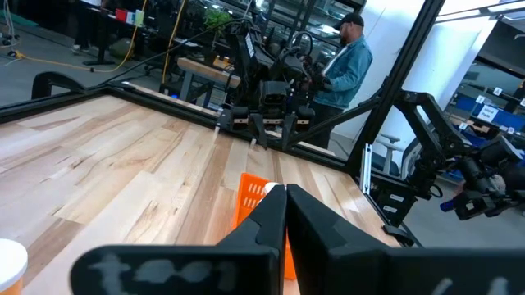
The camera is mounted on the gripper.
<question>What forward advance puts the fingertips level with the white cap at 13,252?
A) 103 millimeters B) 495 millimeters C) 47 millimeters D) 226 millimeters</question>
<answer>C) 47 millimeters</answer>
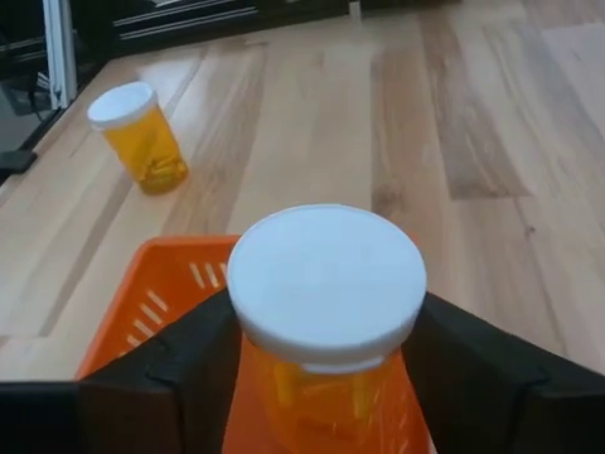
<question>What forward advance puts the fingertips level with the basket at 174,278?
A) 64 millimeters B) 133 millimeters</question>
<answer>A) 64 millimeters</answer>
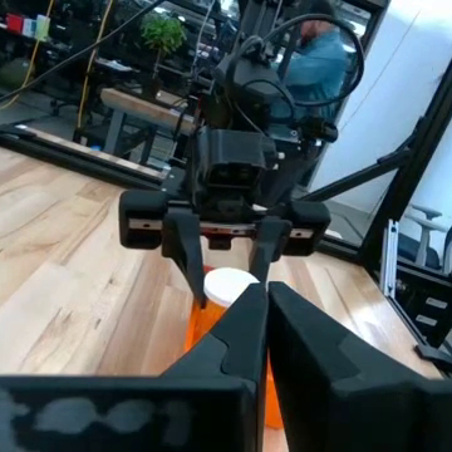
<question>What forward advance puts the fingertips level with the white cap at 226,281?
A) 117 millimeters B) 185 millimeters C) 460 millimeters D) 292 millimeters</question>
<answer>B) 185 millimeters</answer>
